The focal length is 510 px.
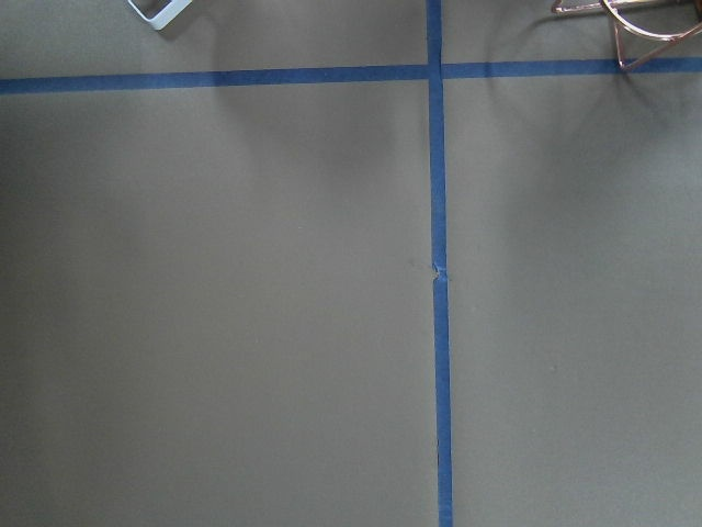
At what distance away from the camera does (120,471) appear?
356 mm

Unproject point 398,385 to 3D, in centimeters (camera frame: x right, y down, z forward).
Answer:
(3.3, 8.3, 35.3)

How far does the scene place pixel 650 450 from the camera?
356mm

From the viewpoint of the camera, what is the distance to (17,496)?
0.356 meters

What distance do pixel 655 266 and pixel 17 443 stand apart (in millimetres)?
458

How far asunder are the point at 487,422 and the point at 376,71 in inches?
9.86

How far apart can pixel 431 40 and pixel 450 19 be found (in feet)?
0.060

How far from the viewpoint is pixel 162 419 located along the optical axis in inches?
13.93

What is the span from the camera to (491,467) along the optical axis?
1.171 ft

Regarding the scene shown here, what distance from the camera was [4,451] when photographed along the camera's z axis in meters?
0.354

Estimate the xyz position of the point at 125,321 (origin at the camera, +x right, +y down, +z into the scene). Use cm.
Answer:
(-15.5, 3.7, 34.9)

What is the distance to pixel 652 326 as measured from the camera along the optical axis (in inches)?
13.83

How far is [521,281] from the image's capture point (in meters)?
0.349

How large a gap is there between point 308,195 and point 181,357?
0.141 m

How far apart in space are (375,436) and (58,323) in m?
0.232

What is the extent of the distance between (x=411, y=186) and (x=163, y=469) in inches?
10.26

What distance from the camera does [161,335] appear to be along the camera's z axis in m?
0.350

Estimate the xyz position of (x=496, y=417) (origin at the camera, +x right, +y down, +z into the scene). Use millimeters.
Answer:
(101, 105, 355)
